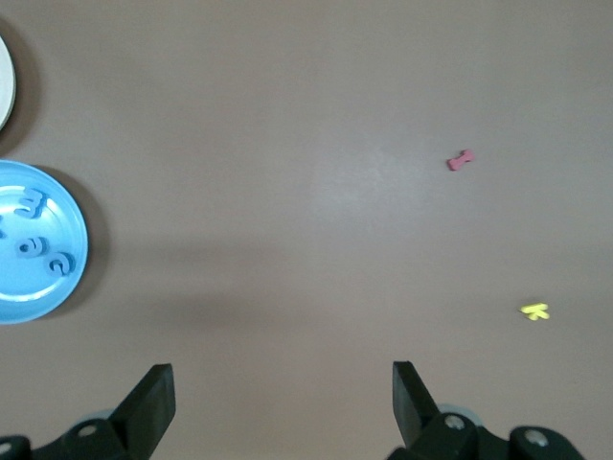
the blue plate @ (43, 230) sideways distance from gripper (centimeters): 32.3 left
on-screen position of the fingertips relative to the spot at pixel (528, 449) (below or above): above
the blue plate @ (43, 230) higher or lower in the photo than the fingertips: higher
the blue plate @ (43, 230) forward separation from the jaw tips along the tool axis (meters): 0.311
